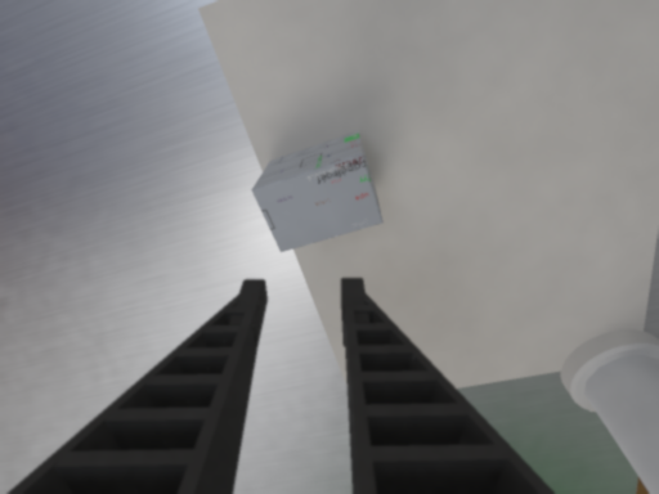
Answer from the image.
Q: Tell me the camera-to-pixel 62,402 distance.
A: approx. 397 mm
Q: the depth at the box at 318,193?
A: approx. 205 mm
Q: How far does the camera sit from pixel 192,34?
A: approx. 224 mm
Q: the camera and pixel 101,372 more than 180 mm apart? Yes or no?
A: yes
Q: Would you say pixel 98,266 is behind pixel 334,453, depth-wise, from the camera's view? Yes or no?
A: no
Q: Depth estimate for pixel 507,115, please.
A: approx. 240 mm
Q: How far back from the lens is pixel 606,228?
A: approx. 276 mm
